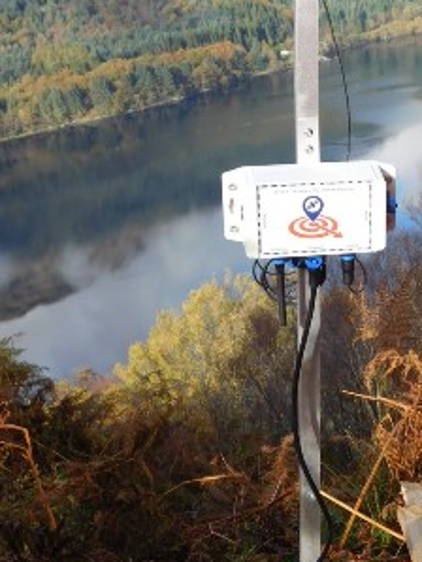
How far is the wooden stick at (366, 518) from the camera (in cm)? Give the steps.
Opposite edges: (322, 496), (404, 542)
True span ≈ 21.3 cm
Span in pixels = √((404 − 322)² + (542 − 496)²) = 94 px
Focal length ≈ 980 px
Distance from the camera = focal length × true span / span in pixels = 980 × 21.3 / 94 = 222.1 cm
